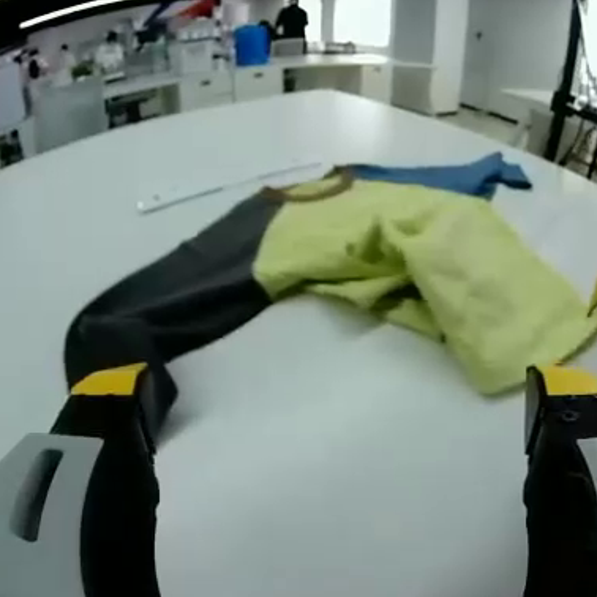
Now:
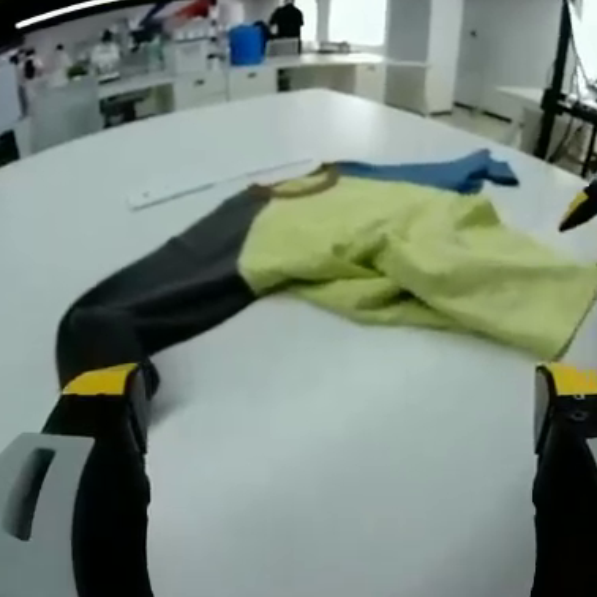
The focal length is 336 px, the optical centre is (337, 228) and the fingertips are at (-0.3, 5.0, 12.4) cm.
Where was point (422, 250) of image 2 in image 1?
[437, 254]
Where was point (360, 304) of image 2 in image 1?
[374, 309]
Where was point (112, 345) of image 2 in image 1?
[124, 352]
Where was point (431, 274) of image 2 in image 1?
[446, 278]
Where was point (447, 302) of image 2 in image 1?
[460, 308]
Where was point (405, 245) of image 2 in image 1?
[420, 249]
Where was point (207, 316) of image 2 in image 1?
[222, 323]
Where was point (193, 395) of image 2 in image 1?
[207, 404]
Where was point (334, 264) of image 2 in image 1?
[349, 264]
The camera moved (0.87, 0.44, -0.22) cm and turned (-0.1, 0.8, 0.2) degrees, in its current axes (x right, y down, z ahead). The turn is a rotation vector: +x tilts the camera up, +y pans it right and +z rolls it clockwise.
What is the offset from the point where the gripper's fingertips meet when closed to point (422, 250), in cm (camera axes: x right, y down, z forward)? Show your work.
Same point in image 1: (437, 254)
Lens distortion: too large to triangulate
Estimated depth: about 28.0 cm
Right of the camera: about 7.3 cm
Down from the camera: about 1.9 cm
Offset = (right, down, depth) - fingertips = (7.3, 1.9, 28.0) - (-0.3, 5.0, 12.4) = (7.6, -3.1, 15.6) cm
Would closing now pinch that exact spot? no
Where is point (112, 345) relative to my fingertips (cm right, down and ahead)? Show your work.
Same point in image 1: (124, 352)
Lens distortion: too large to triangulate
Estimated depth: about 18.6 cm
Right of the camera: about -15.7 cm
Down from the camera: about 8.2 cm
Offset = (right, down, depth) - fingertips = (-15.7, 8.2, 18.6) - (-0.3, 5.0, 12.4) = (-15.4, 3.2, 6.2) cm
Would closing now pinch that exact spot? no
